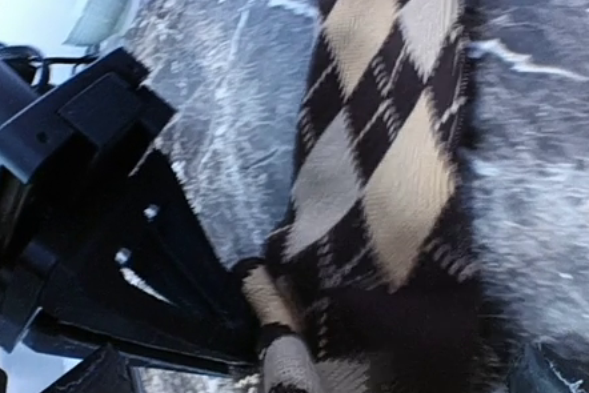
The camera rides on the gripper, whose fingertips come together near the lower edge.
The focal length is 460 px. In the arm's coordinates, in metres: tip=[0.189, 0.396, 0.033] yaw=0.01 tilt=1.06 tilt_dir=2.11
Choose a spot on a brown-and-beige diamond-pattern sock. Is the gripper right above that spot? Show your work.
Brown-and-beige diamond-pattern sock: at (361, 289)
Going straight down, the gripper lands at: (398, 368)
Offset right in the picture ≈ -0.012 m
Offset up in the picture ≈ 0.023 m
Picture right, in the arm's axes = (cos(yaw), sin(yaw)) = (cos(0.01), sin(0.01)) = (1.000, 0.010)
Picture up, in the arm's axes = (-sin(yaw), cos(yaw)) = (-0.010, 1.000)
Move = offset right · picture right + offset up · picture up = -0.012 · (1.000, 0.010) + 0.023 · (-0.010, 1.000) = (-0.012, 0.023) m
New position = tip + move = (0.189, 0.396) + (-0.012, 0.023) = (0.177, 0.419) m
Distance to move = √((-0.012)² + 0.023²) = 0.026 m
Lined up (within 0.02 m)? 0.026 ≥ 0.02, so no
